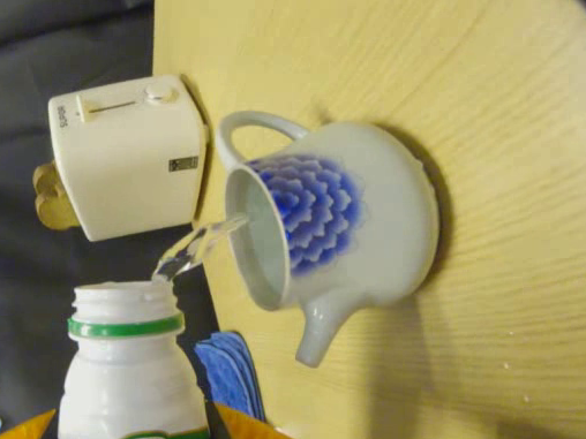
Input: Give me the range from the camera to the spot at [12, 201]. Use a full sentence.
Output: The spot at [12, 201] appears at a camera distance of 45.1 centimetres.
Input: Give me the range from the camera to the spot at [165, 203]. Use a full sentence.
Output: The spot at [165, 203] appears at a camera distance of 40.9 centimetres.
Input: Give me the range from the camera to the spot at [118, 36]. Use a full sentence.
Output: The spot at [118, 36] appears at a camera distance of 47.9 centimetres.
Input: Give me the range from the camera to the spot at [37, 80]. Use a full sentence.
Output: The spot at [37, 80] appears at a camera distance of 42.7 centimetres.
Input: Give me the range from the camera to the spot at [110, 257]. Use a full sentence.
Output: The spot at [110, 257] appears at a camera distance of 48.5 centimetres.
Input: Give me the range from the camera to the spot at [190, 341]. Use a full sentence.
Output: The spot at [190, 341] appears at a camera distance of 49.0 centimetres.
